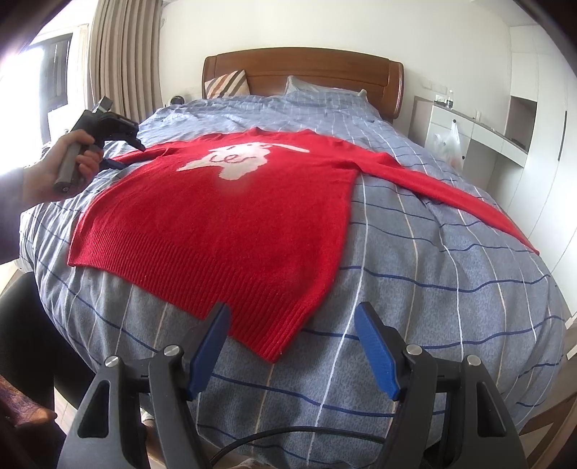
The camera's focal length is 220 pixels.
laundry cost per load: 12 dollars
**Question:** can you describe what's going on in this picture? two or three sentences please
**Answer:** a red long-sleeved top with a white design is spread out on a bed with blue-grey checked bedding. a hand on the left is holding a black gripper device near one of the sleeves, and two dark gripper fingers show at the bottom of the view. there are pale cabinets on the right and a curtain on the left.

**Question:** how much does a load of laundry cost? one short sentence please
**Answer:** a load of laundry costs 12 dollars.

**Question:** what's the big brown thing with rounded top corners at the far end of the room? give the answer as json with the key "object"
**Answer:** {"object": "headboard"}

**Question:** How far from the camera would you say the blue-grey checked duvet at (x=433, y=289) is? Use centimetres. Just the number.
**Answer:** 15.1

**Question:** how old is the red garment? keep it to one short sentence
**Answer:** i can't tell how old it is from a photo.

